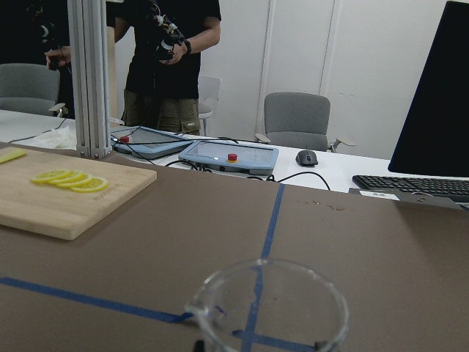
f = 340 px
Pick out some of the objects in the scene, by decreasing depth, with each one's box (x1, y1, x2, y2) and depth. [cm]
1. gray office chair: [256, 92, 355, 153], 215.9 cm
2. black computer mouse: [296, 150, 318, 167], 114.0 cm
3. black keyboard: [352, 175, 469, 202], 95.4 cm
4. black monitor: [388, 1, 469, 177], 65.8 cm
5. yellow knife: [0, 148, 26, 164], 63.8 cm
6. yellow lemon slice: [55, 172, 94, 188], 54.6 cm
7. yellow lemon slice: [48, 170, 86, 185], 54.4 cm
8. yellow lemon slice: [70, 177, 108, 193], 54.0 cm
9. yellow lemon slice: [30, 169, 72, 183], 53.4 cm
10. wooden cutting board: [0, 150, 157, 240], 45.2 cm

